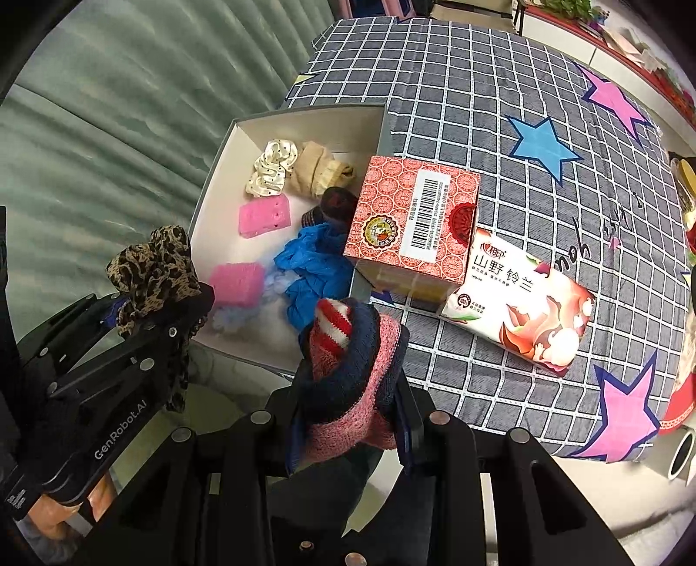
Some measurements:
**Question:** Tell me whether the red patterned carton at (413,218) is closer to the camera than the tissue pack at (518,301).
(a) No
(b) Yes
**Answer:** b

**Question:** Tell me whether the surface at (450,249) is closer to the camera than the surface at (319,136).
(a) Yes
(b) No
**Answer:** a

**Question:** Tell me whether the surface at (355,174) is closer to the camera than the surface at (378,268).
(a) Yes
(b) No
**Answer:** b

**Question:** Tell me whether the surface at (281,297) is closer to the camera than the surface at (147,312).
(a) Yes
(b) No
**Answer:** b

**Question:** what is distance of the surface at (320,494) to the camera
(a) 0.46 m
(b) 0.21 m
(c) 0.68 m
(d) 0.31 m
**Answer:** d

